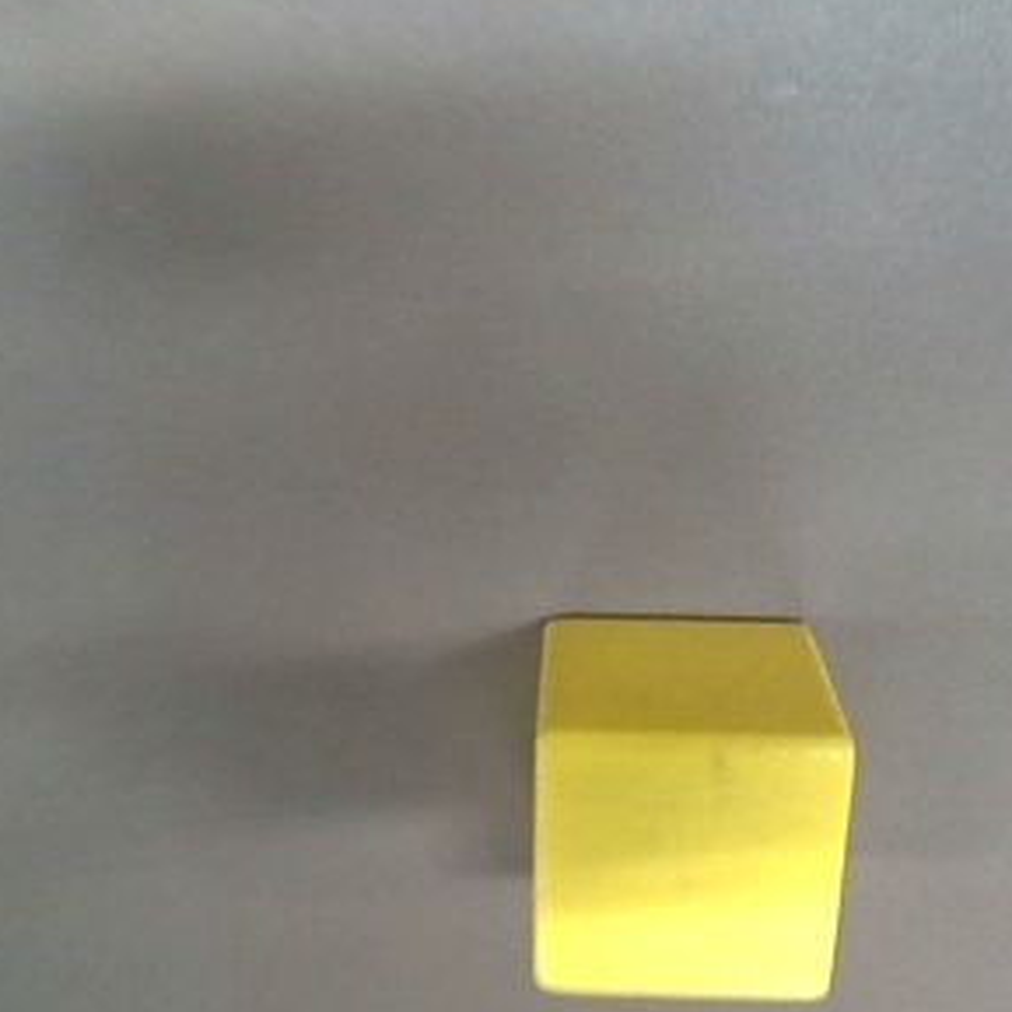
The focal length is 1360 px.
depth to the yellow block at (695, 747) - 0.21 metres
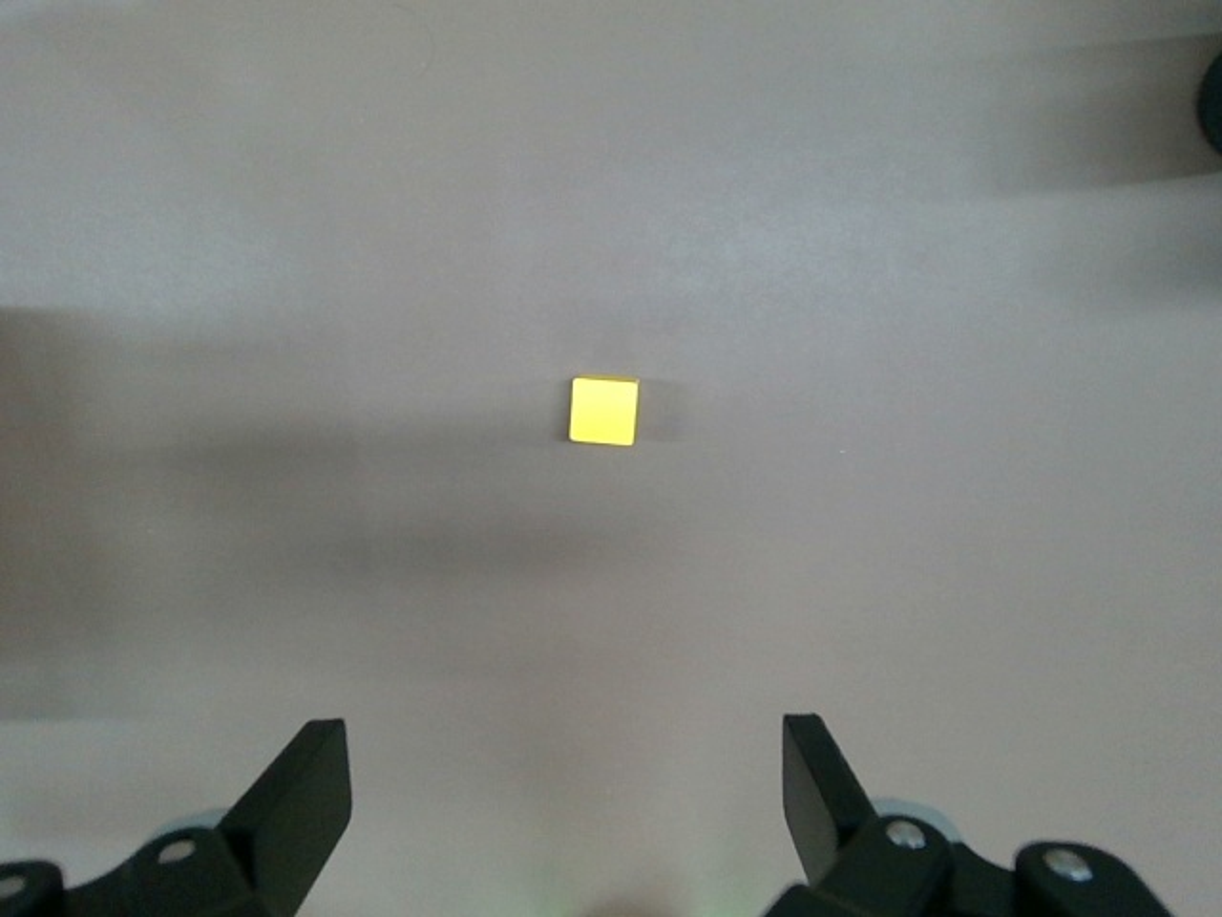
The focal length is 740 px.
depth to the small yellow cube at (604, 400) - 0.57 metres
